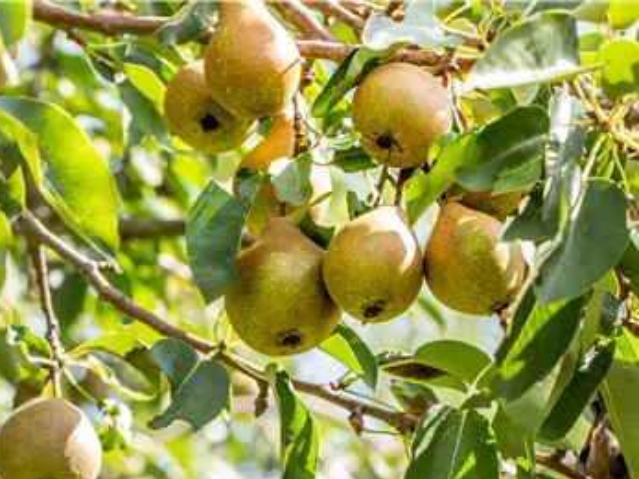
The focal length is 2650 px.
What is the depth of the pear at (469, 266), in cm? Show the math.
Opposite edges: (476, 210), (476, 316)
Physical size ≈ 4.8 cm
Size in pixels = 316 − 210 = 106 px
Distance from the camera = focal length × physical size / size in pixels = 2650 × 4.8 / 106 = 120.0 cm
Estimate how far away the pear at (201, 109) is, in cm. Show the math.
Opposite edges: (173, 74), (235, 149)
Physical size ≈ 4.9 cm
Size in pixels = √((235 − 173)² + (149 − 74)²) = 97 px
Distance from the camera = focal length × physical size / size in pixels = 2650 × 4.9 / 97 = 133.9 cm
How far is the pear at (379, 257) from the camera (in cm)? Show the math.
Opposite edges: (376, 208), (375, 323)
Physical size ≈ 5.3 cm
Size in pixels = √((376 − 375)² + (323 − 208)²) = 115 px
Distance from the camera = focal length × physical size / size in pixels = 2650 × 5.3 / 115 = 122.1 cm
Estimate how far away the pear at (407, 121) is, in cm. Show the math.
Opposite edges: (401, 63), (401, 168)
Physical size ≈ 4.9 cm
Size in pixels = 168 − 63 = 105 px
Distance from the camera = focal length × physical size / size in pixels = 2650 × 4.9 / 105 = 123.7 cm
